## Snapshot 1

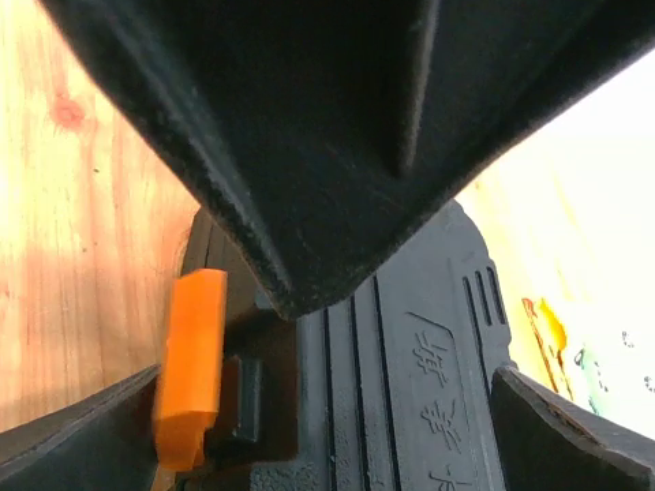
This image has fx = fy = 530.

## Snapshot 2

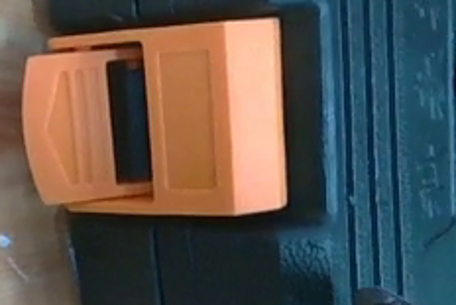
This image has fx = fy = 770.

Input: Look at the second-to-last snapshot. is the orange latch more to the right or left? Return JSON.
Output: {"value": "left"}
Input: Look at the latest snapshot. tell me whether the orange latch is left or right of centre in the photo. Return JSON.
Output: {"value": "left"}
